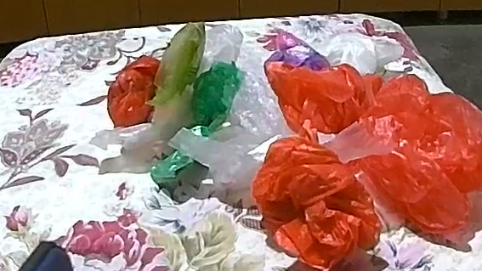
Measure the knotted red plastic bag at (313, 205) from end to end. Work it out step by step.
Actual size ≈ 8.7 cm
Endpoints: (271, 146), (349, 256)
Size in pixels = sqrt((349 - 271)^2 + (256 - 146)^2) = 135 px
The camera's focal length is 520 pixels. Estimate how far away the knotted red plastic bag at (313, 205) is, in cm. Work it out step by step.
Depth = focal length * actual size / size in pixels = 520 * 8.7 / 135 = 33.5 cm
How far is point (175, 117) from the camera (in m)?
0.45
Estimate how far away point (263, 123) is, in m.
0.43
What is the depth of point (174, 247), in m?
0.36
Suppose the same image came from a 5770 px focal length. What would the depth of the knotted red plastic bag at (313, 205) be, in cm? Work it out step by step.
Depth = focal length * actual size / size in pixels = 5770 * 8.7 / 135 = 371.8 cm
